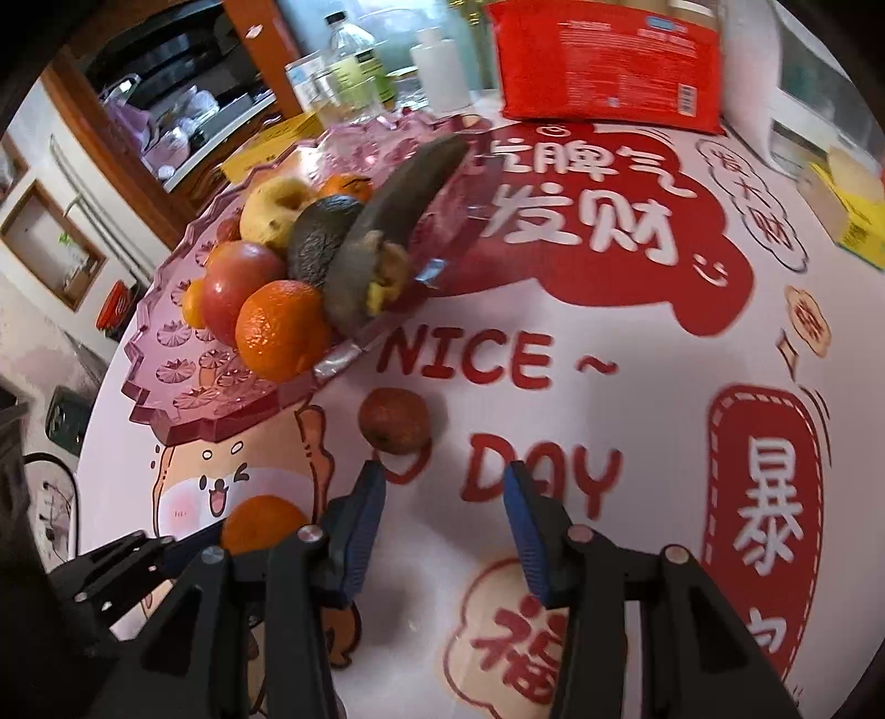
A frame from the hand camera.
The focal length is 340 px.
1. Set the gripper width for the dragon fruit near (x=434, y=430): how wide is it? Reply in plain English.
There isn't a dragon fruit in this view.
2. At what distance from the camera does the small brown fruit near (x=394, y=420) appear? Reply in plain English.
The small brown fruit near (x=394, y=420) sits 5.5 inches from the camera.
